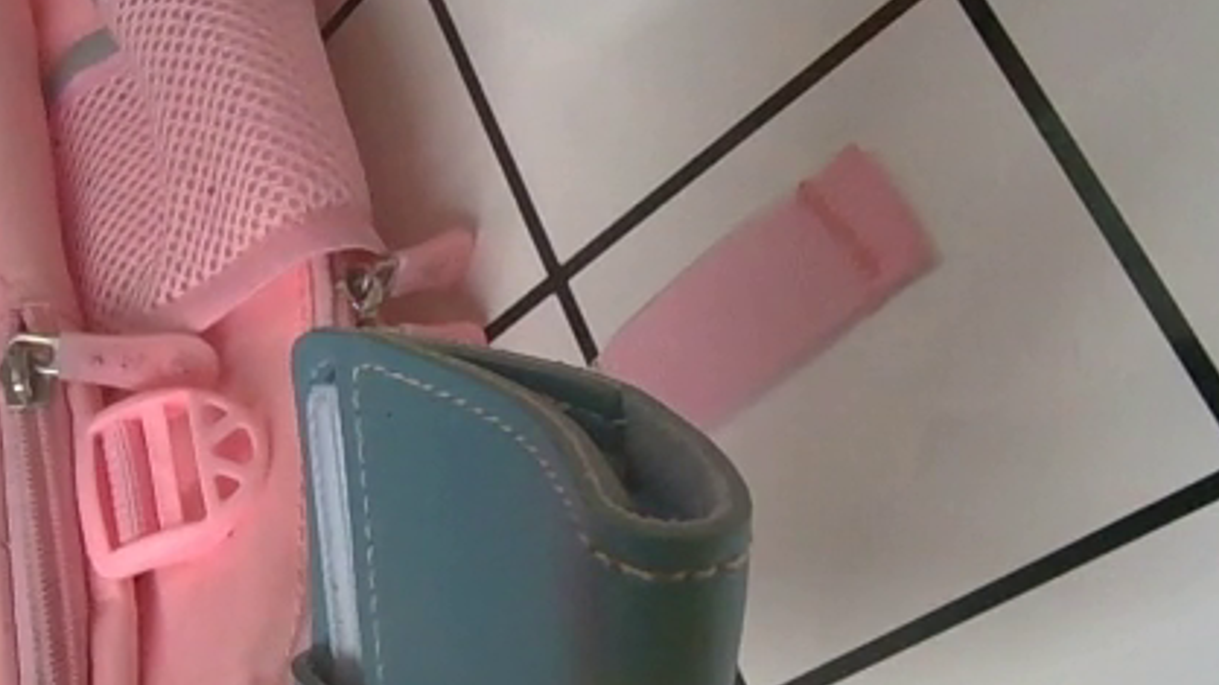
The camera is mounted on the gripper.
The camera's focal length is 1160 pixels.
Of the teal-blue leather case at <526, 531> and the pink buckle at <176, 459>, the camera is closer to the teal-blue leather case.
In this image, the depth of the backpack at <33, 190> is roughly 246 millimetres.
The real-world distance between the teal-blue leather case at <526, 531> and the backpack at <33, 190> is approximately 204 millimetres.
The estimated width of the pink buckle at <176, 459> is 37 millimetres.
